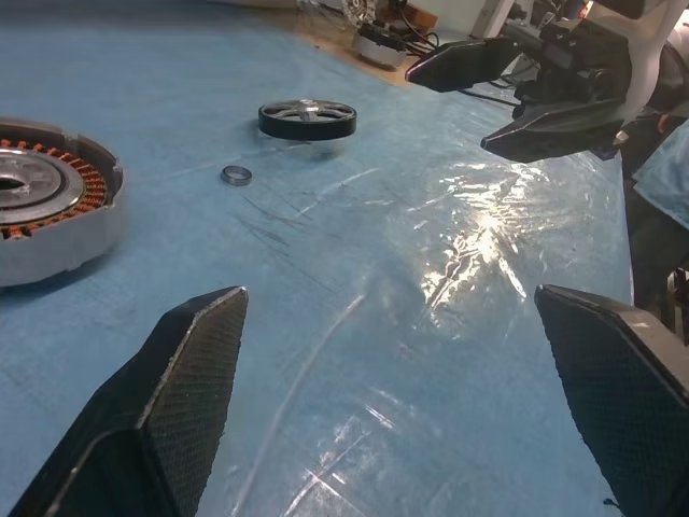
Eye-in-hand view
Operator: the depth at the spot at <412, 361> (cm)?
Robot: 20.7 centimetres
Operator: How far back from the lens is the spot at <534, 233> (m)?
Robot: 0.369 metres
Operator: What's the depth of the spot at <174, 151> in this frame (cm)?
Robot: 29.1 centimetres
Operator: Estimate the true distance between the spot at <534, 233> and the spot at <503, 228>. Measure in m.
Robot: 0.035 metres
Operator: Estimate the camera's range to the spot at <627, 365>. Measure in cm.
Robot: 7.1 centimetres
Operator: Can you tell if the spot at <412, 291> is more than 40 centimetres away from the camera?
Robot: no
